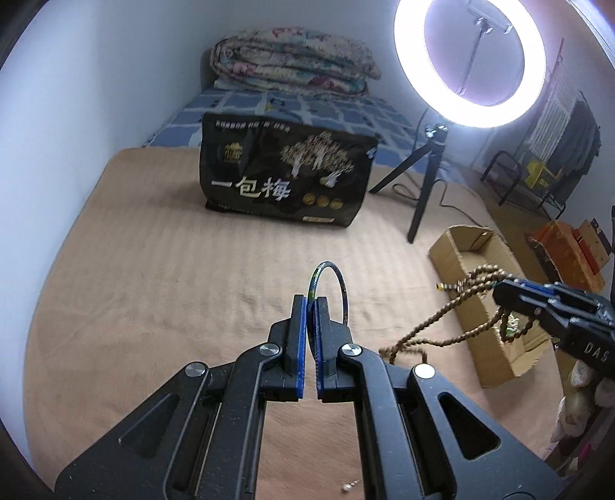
Tell me the distance from the camera to the point at (410, 224). [cm] Format: JSON
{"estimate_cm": 39.3}
How much distance separates the camera from the point at (324, 156) in cm? Format: JSON
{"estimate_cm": 29.9}
Now determine: the point at (139, 390) or the point at (276, 102), which is farther from the camera? Format: JSON
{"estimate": "point at (276, 102)"}
How far from the camera would you say the point at (318, 415) is in cm? Format: JSON
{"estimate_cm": 19.2}
Distance between the point at (225, 272) and the point at (276, 102) please
[cm] Format: JSON
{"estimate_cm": 75.0}
The point at (505, 251) or the point at (225, 272), which one's closer? Format: JSON
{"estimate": "point at (225, 272)"}
